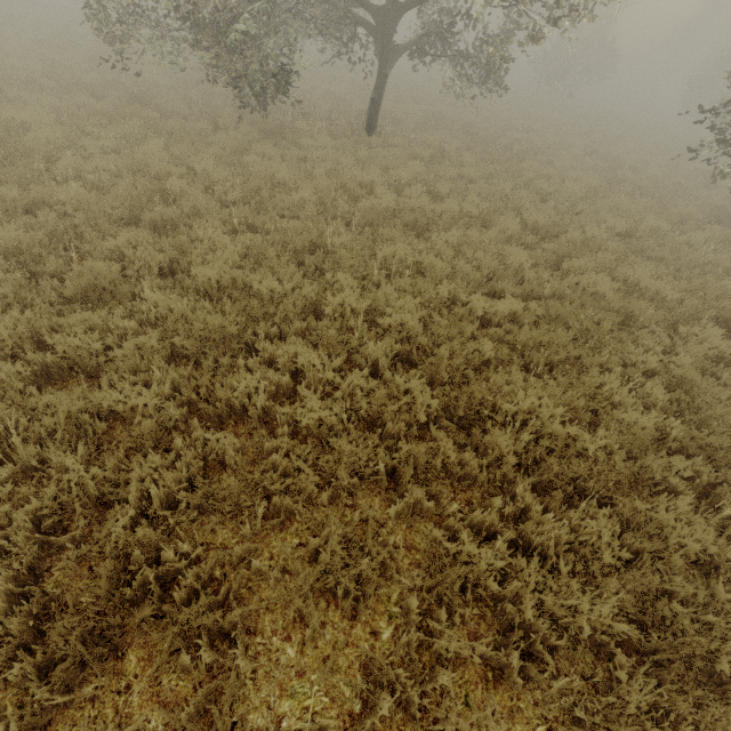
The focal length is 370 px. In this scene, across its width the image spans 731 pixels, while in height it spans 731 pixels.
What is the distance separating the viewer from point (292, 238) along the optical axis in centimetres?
609

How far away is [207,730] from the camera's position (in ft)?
7.73

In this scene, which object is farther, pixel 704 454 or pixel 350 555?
pixel 704 454

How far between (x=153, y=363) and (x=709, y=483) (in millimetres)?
6472

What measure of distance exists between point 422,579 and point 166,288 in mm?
5000

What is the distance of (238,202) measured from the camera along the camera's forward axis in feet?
25.3

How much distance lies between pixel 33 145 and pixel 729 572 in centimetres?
1268

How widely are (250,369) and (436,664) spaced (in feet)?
11.6

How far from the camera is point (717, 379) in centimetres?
564

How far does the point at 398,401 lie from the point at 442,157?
37.6ft

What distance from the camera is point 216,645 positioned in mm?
2666

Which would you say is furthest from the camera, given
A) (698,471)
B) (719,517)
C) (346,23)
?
(346,23)

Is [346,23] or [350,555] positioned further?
[346,23]

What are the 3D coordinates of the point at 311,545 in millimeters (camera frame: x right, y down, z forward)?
(-442, 1467, 2980)

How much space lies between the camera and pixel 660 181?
12891 mm

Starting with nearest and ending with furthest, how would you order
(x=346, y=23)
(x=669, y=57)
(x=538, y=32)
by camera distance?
(x=538, y=32), (x=346, y=23), (x=669, y=57)

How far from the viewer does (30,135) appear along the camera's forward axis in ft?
26.2

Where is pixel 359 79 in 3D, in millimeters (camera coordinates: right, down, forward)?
(-394, -17944, 22922)

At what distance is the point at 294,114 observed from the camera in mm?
13258

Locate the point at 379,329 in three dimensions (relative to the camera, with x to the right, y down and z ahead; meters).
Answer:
(0.20, -0.51, 5.15)

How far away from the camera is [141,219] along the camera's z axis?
6746 millimetres
